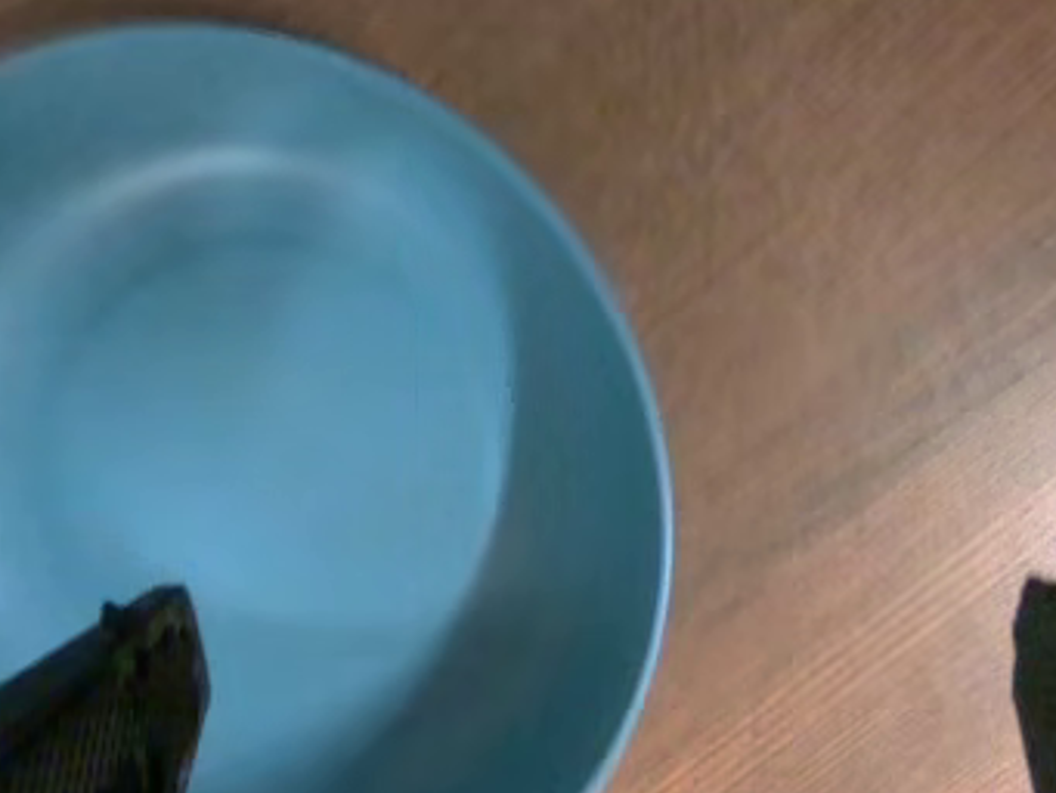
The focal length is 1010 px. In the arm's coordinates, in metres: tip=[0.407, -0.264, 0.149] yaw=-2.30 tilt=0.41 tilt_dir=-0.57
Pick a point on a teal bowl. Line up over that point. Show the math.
Teal bowl: at (193, 336)
Spot straight below the gripper: (629, 419)
Offset right in the image ~ -0.110 m
Offset up in the image ~ 0.015 m
Image right, in the arm's axes = (cos(yaw), sin(yaw)) = (cos(-2.30), sin(-2.30)) = (-0.666, -0.746)
Image up, in the arm's axes = (-sin(yaw), cos(yaw)) = (0.746, -0.666)
Move = offset right * image right + offset up * image up = -0.110 * (-0.666, -0.746) + 0.015 * (0.746, -0.666) = (0.084, 0.072) m
Goal = tip + move = (0.407, -0.264) + (0.084, 0.072) = (0.491, -0.192) m
Distance to move = sqrt(0.084**2 + 0.072**2) = 0.111 m
Lined up before moving (within 0.02 m)? 0.111 >= 0.02, so no
